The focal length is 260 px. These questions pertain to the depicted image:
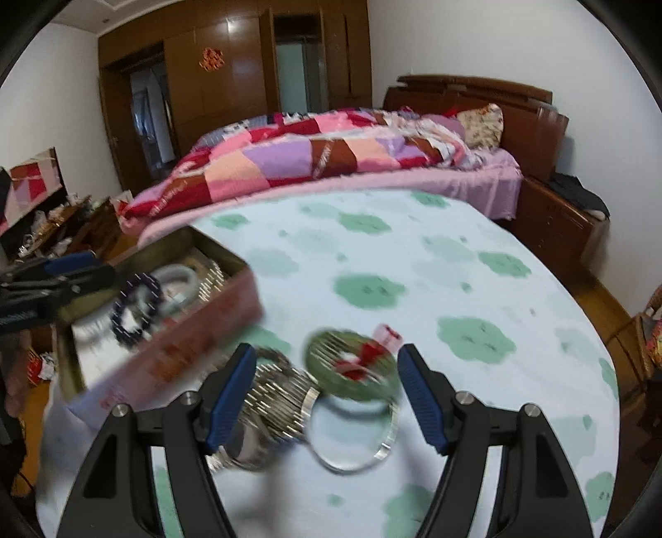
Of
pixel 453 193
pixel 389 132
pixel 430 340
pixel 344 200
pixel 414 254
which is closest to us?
pixel 430 340

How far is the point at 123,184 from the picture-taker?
231.6cm

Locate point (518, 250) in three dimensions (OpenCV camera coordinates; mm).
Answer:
(251, -41, 253)

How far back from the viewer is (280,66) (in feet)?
8.933

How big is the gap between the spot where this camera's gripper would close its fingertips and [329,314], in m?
0.088

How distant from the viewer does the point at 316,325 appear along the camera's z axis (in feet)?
0.683

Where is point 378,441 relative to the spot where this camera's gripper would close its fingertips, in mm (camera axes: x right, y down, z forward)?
(33, 62, 3)

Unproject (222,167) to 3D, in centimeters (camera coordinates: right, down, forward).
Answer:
(-36.3, -41.5, 80.2)

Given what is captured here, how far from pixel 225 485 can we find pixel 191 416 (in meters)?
0.096

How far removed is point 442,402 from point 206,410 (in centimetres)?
7.6

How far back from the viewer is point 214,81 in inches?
83.39

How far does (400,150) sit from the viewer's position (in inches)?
39.34

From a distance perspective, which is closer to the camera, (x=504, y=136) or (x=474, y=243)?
(x=474, y=243)

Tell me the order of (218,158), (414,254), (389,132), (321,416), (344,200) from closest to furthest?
1. (321,416)
2. (414,254)
3. (344,200)
4. (218,158)
5. (389,132)

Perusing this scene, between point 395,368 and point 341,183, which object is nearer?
point 395,368

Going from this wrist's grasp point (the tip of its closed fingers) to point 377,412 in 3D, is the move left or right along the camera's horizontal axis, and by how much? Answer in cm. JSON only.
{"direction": "right", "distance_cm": 3.4}

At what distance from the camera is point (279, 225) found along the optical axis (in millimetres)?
332

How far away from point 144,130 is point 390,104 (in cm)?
369.5

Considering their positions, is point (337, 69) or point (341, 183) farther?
point (337, 69)

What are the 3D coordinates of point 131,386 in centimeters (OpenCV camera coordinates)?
(-13.9, 7.5, 13.3)

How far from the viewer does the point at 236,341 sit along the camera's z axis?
201 mm

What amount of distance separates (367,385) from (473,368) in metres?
0.089

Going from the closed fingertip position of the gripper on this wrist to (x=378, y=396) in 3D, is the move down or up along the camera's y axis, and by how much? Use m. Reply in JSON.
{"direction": "down", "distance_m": 0.032}

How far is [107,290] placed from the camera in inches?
8.47

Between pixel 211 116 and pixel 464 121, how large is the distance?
9.062 feet

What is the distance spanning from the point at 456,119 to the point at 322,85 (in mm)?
2093

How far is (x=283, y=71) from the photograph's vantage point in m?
2.806
